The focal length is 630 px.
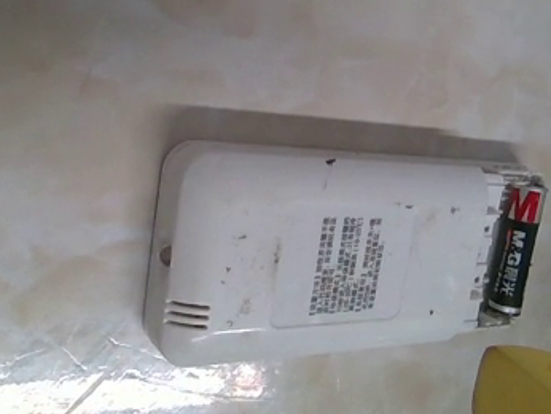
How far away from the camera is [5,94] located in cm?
12.7

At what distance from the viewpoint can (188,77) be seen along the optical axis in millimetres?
148

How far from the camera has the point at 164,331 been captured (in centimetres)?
14.7

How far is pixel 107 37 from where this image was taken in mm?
136

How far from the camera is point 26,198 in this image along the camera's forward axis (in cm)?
13.5

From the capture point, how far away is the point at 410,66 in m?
0.183

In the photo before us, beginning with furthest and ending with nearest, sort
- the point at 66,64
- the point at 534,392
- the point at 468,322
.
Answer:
the point at 468,322, the point at 66,64, the point at 534,392

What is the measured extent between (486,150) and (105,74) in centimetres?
12.7

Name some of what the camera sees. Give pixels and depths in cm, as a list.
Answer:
- white remote control [327, 257]: 16.0 cm

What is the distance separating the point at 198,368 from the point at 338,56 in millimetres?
92

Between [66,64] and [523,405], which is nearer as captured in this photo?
[523,405]

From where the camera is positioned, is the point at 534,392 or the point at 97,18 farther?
the point at 97,18

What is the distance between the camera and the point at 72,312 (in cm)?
14.7

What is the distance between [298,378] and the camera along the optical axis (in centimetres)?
18.9

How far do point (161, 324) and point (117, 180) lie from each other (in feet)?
0.115

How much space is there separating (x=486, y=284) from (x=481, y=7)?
0.282 ft

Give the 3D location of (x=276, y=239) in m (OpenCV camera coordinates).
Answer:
(0.000, 0.007, 0.151)

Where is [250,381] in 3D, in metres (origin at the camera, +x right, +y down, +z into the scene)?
(-0.007, 0.048, 0.180)
